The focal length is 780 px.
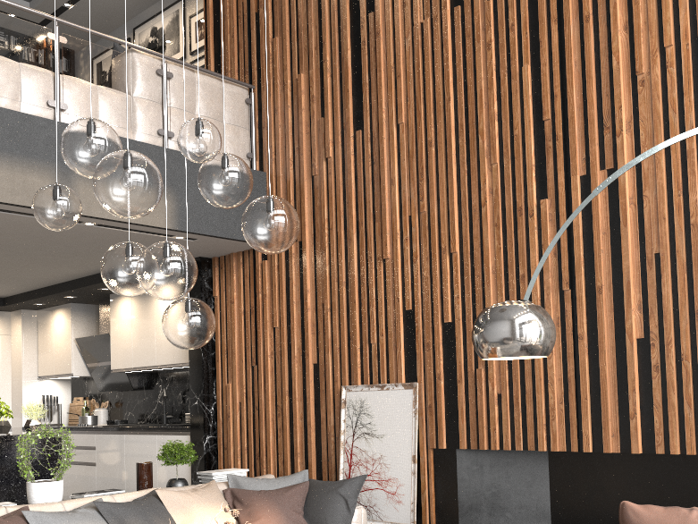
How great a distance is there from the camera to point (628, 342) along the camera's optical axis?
424 cm

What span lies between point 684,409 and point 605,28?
221cm

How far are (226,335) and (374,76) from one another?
8.33 ft

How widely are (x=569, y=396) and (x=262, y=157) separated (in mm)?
3442

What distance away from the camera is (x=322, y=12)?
6313mm

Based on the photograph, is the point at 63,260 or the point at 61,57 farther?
the point at 61,57

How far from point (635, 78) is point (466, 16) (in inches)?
52.8

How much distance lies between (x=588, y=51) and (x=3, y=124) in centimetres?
359

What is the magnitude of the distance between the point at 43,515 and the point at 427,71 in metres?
3.70

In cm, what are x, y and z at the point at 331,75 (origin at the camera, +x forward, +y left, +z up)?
(623, 13, 141)

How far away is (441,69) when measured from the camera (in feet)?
17.9

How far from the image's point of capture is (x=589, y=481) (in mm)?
4806

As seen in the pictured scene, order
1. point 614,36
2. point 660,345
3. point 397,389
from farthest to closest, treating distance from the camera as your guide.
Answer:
point 397,389 > point 614,36 > point 660,345

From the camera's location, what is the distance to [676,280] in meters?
4.15

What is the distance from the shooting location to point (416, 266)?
5.40 metres

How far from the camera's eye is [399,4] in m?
5.78

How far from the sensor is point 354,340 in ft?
18.8

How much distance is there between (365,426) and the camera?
5.51m

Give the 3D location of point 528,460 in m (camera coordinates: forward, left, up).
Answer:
(5.02, -1.19, -1.31)

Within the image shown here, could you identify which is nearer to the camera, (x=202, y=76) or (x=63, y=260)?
(x=202, y=76)

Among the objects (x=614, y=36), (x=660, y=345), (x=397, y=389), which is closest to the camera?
(x=660, y=345)

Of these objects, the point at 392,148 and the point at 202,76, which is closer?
the point at 392,148

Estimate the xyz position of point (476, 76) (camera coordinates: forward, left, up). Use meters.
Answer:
(5.21, -0.83, 1.19)
